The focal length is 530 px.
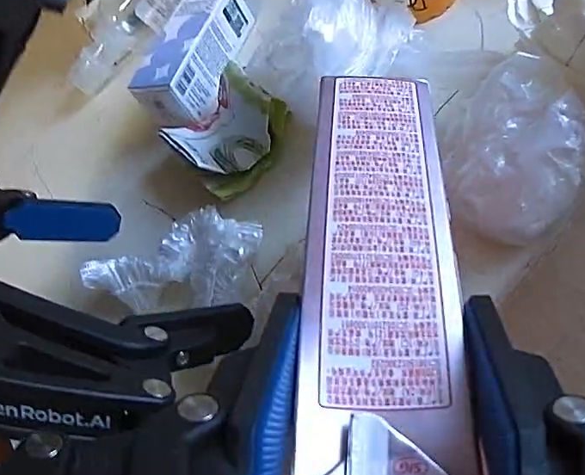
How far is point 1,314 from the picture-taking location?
123 millimetres

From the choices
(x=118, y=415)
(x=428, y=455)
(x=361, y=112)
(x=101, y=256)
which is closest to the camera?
(x=428, y=455)

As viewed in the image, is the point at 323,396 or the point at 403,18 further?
the point at 403,18

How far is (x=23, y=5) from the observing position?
3.73 inches

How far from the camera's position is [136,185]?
0.948ft

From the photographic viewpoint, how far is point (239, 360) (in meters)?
0.103

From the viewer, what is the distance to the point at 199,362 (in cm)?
16.1

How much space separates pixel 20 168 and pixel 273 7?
21.9 cm

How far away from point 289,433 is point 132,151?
24.4cm

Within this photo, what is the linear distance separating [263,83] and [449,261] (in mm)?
144

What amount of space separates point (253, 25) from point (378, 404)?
10.85 inches

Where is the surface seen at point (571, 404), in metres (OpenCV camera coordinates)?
(0.045, 0.029, 0.075)

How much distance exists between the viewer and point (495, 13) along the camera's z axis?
0.797ft

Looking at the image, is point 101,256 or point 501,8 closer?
point 501,8

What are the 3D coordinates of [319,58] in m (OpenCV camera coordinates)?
(0.009, -0.068, 0.194)

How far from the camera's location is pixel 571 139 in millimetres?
139

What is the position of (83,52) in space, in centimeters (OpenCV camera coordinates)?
(-15.2, -12.3, 33.6)

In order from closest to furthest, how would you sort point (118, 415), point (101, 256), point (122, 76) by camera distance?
point (118, 415) → point (101, 256) → point (122, 76)

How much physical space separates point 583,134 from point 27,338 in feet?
0.546

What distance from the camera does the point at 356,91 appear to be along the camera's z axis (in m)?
0.154

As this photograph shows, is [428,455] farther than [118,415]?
No

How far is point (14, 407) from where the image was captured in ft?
0.353
